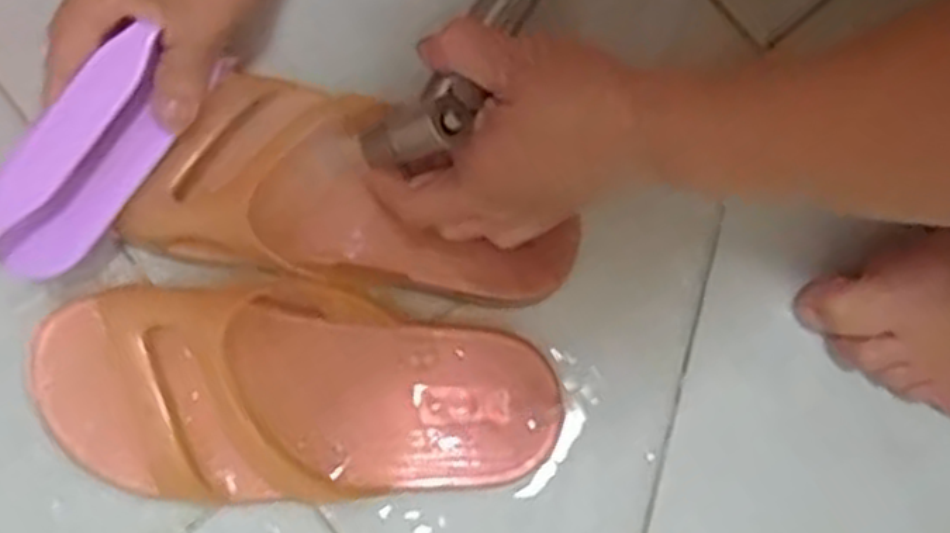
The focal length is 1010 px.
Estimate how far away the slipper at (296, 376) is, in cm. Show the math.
Edges: (28, 390), (561, 390)
Real size parallel to the image plane ≈ 23.3 cm
Size in the image = 561 - 28 = 533 px
Distance from the camera = focal length · real size / size in the image = 1010 · 23.3 / 533 = 44.2 cm
